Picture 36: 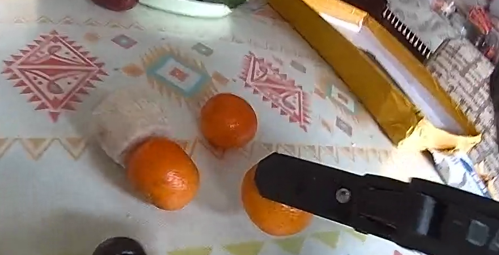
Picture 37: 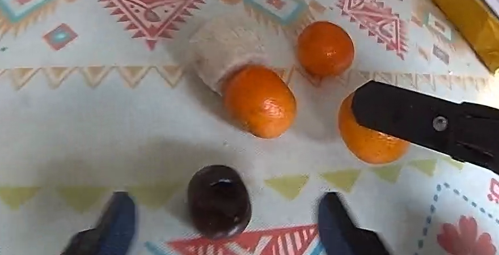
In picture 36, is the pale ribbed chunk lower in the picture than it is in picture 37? yes
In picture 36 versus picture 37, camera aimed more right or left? right
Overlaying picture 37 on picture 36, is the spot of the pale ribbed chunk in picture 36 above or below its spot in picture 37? below
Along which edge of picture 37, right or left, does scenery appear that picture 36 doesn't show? left
